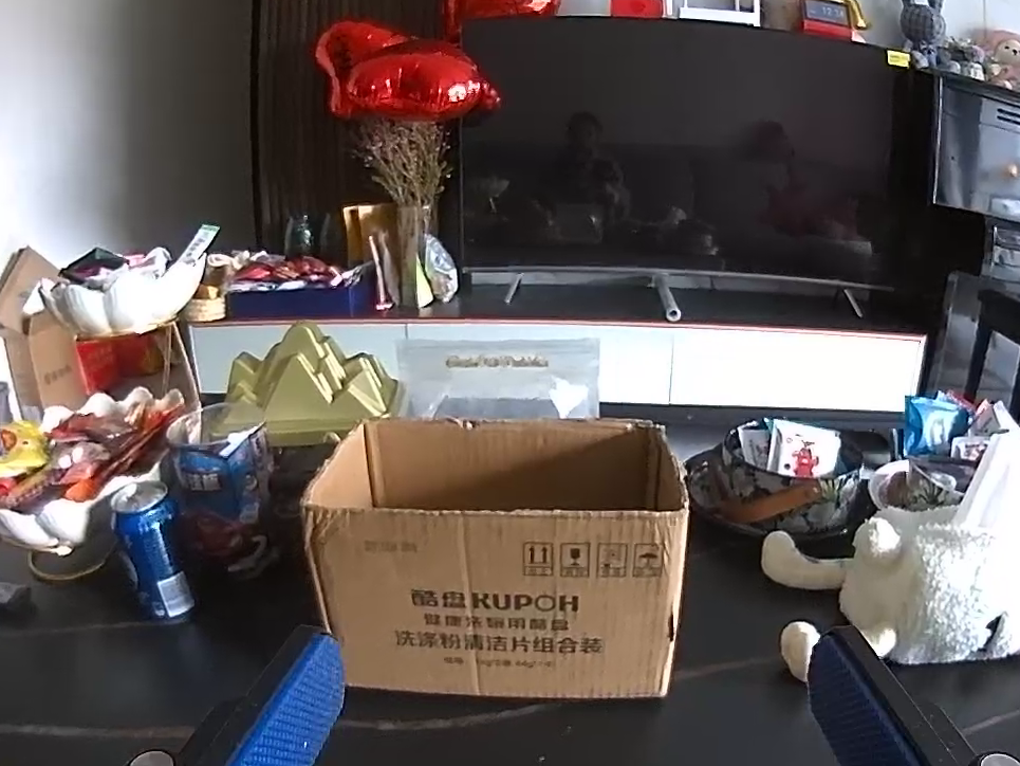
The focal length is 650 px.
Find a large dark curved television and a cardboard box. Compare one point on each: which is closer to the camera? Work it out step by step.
Large dark curved television: pixel (640, 144), depth: about 157.0 cm
Cardboard box: pixel (516, 555), depth: about 36.8 cm
Compare the depths: 36.8 < 157.0
Closer: cardboard box
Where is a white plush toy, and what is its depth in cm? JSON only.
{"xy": [933, 588], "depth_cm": 41.3}
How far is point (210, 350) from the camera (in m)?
1.52
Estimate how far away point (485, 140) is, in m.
1.57
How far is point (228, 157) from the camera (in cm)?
304.4
